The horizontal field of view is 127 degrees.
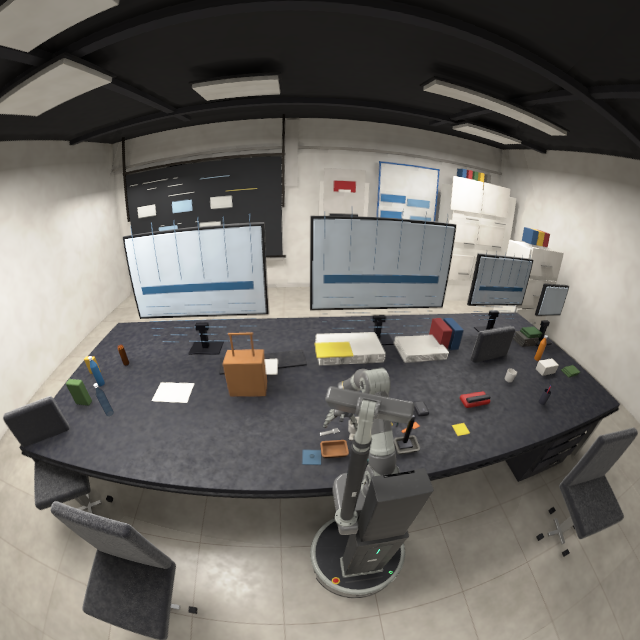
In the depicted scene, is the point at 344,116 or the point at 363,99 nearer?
the point at 363,99

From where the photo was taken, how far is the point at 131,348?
2.456 m

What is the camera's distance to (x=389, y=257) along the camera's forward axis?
2322 millimetres

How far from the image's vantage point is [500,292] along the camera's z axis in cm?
262.6

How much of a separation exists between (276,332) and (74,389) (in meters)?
1.936

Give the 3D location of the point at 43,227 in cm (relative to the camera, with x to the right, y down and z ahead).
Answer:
(-407.3, -136.3, 270.9)

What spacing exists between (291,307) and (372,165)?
313.8 centimetres

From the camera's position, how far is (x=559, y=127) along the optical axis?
1.991 meters

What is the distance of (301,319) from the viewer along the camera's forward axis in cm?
307.1

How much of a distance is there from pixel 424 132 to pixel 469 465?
18.870 feet

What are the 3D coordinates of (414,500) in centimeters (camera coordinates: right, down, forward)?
(30.8, 58.8, 78.1)

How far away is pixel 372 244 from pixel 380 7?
5.849 feet

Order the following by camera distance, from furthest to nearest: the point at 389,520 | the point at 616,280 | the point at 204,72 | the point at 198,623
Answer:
the point at 616,280, the point at 204,72, the point at 198,623, the point at 389,520

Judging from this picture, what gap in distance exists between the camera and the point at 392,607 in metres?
1.157

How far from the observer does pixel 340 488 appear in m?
1.077

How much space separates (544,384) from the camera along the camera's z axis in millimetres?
2028

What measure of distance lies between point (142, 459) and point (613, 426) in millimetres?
4984

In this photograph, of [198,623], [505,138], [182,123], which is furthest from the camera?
[182,123]

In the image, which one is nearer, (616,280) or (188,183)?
(616,280)

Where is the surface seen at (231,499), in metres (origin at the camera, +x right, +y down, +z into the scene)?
(-0.703, 1.425, 1.918)

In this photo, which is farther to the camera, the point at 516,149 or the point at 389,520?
the point at 516,149

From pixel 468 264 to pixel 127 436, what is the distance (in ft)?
19.244

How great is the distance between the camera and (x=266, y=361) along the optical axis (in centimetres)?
232.3
